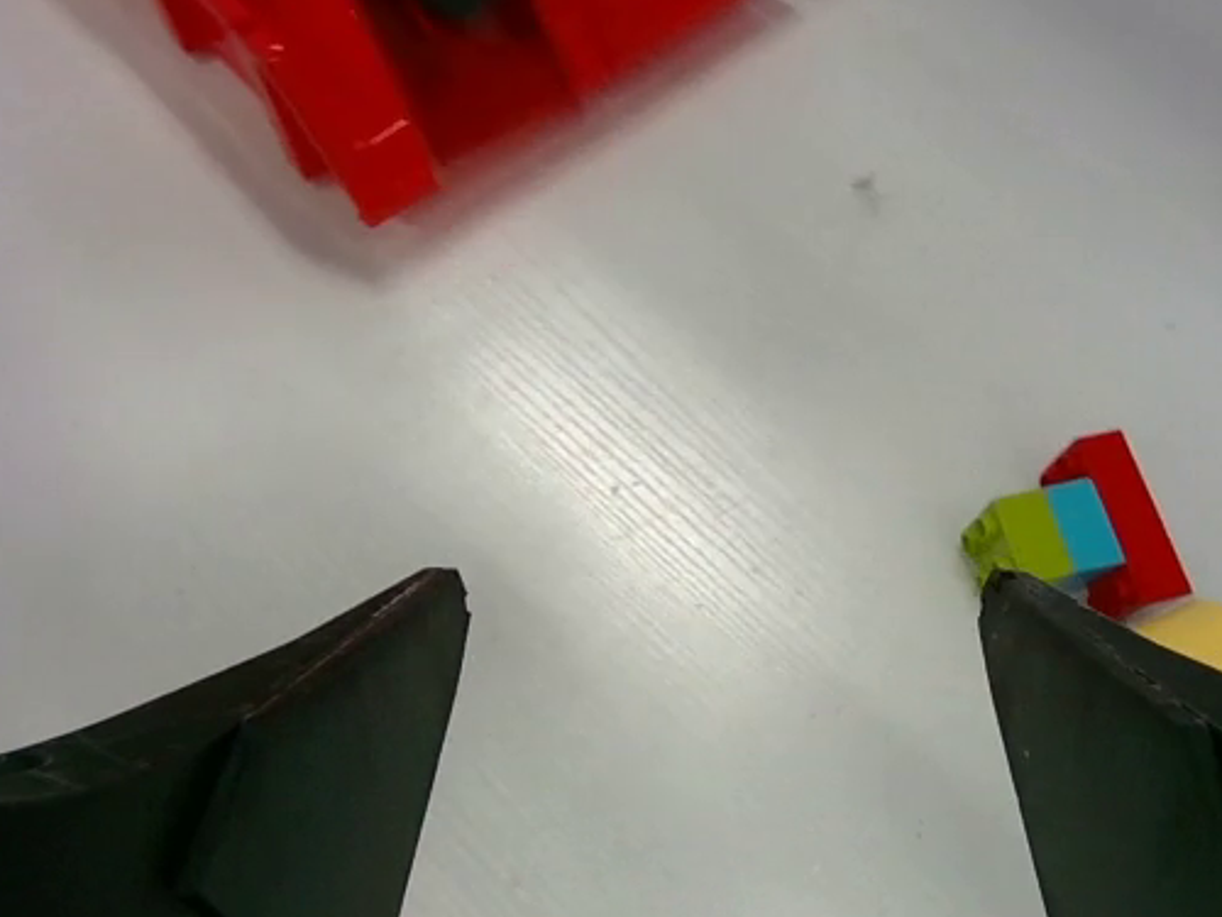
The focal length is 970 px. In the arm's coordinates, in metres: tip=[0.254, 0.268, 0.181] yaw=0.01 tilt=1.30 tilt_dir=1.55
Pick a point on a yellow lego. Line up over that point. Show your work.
Yellow lego: at (1201, 629)
Where the gripper would land: (667, 761)
Gap right in the image: about 0.160 m
Gap up in the image: about 0.033 m
Image right, in the arm's axes = (cos(yaw), sin(yaw)) = (cos(0.01), sin(0.01)) = (1.000, 0.010)
Image up, in the arm's axes = (-sin(yaw), cos(yaw)) = (-0.010, 1.000)
Move = gap right * image right + gap up * image up = 0.160 * (1.000, 0.010) + 0.033 * (-0.010, 1.000) = (0.160, 0.035) m
Goal = tip + move = (0.254, 0.268) + (0.160, 0.035) = (0.414, 0.303) m
Length of the move = sqrt(0.160^2 + 0.035^2) = 0.164 m
Lined up before moving (within 0.02 m)? 0.164 >= 0.02, so no
